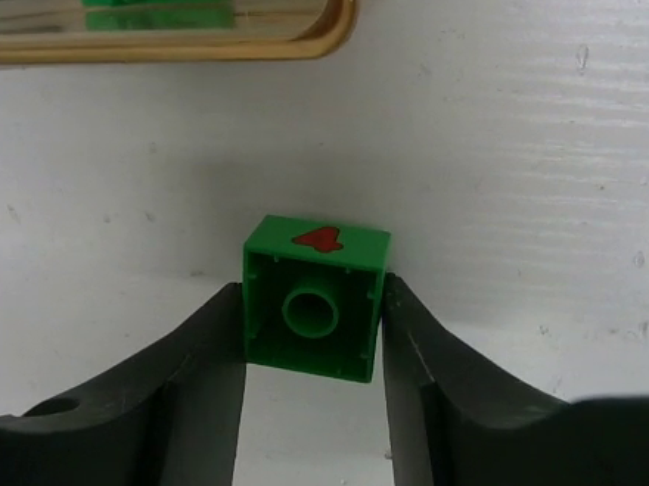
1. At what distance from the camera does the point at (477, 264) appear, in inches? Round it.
6
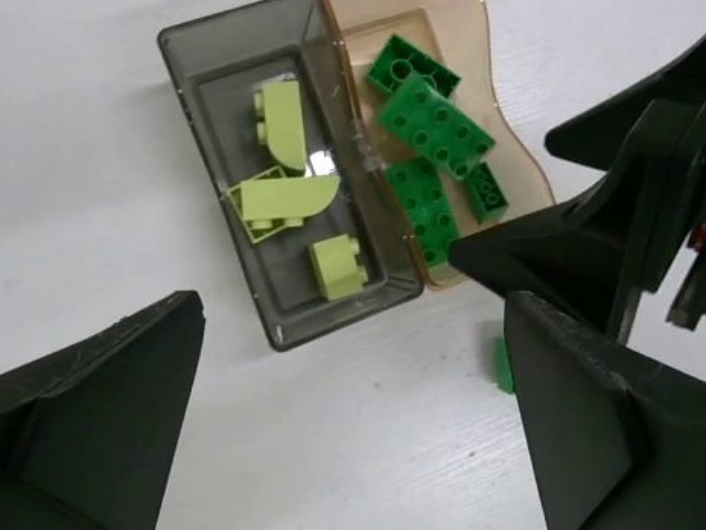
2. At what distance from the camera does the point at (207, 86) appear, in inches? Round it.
13
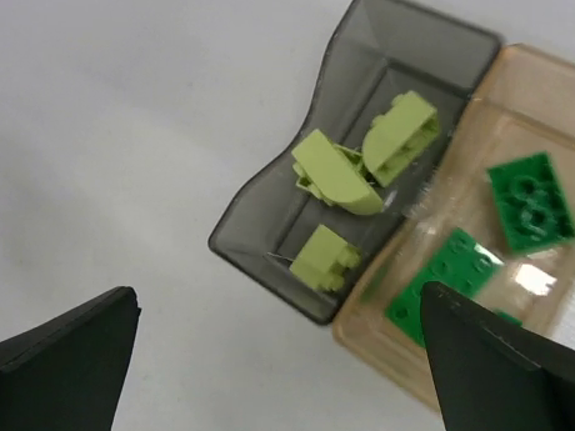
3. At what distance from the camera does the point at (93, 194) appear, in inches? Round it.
15
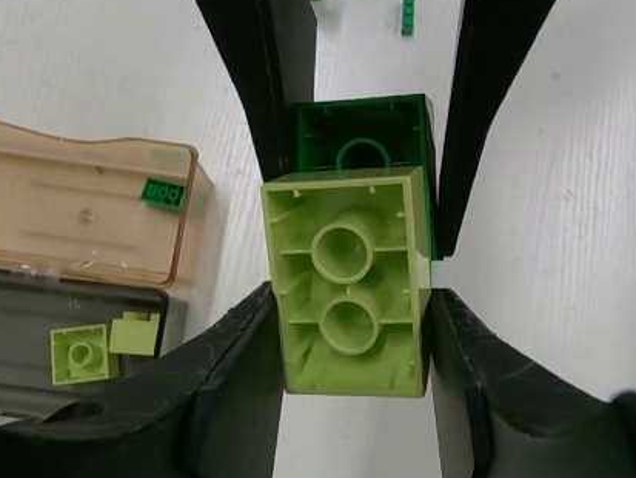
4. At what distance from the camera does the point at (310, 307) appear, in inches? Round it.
5
